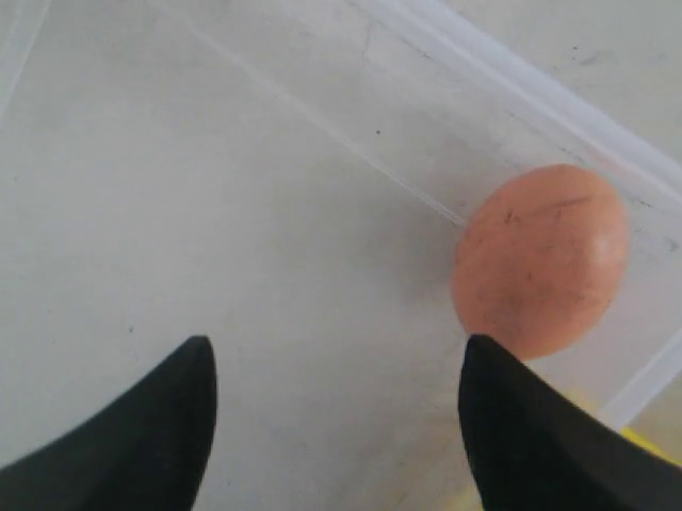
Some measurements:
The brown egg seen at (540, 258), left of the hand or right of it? To reach the brown egg seen at (540, 258), the hand has to go right.
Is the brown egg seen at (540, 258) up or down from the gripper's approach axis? To aim directly at the brown egg seen at (540, 258), the end effector must shift, in its own frame, up.
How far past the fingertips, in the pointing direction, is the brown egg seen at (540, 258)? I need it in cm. To be level with the brown egg seen at (540, 258), the gripper must still advance 1.9 cm.
